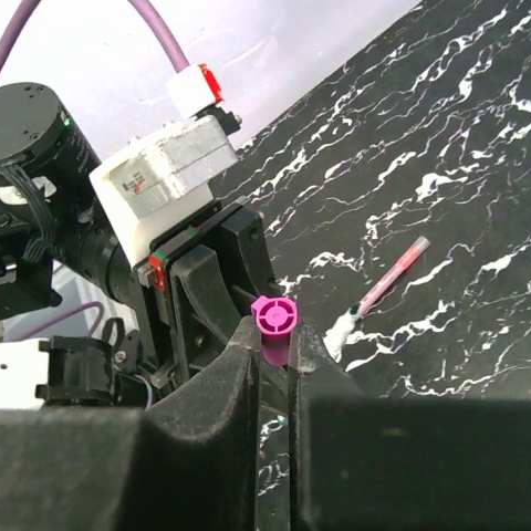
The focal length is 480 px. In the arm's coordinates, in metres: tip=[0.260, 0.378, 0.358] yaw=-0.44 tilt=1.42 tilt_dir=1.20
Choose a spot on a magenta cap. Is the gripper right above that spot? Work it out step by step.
Magenta cap: at (273, 310)
Spot straight below the gripper: (449, 470)
Error right in the picture ≈ 0.005 m (as if seen from straight overhead; perspective puts the point's pixel left of the landing spot)
Error up in the picture ≈ -0.002 m
Picture right, in the arm's axes = (cos(yaw), sin(yaw)) = (cos(-0.44), sin(-0.44)) = (0.905, -0.426)
Picture up, in the arm's axes = (-sin(yaw), cos(yaw)) = (0.426, 0.905)
Move = error right × picture right + error up × picture up = 0.005 × (0.905, -0.426) + (-0.002) × (0.426, 0.905) = (0.004, -0.004) m
Goal = tip + move = (0.260, 0.378) + (0.004, -0.004) = (0.264, 0.374) m
Distance to move = √(0.004² + (-0.004)²) = 0.006 m
Lined up (within 0.02 m)? 0.006 < 0.02, so yes
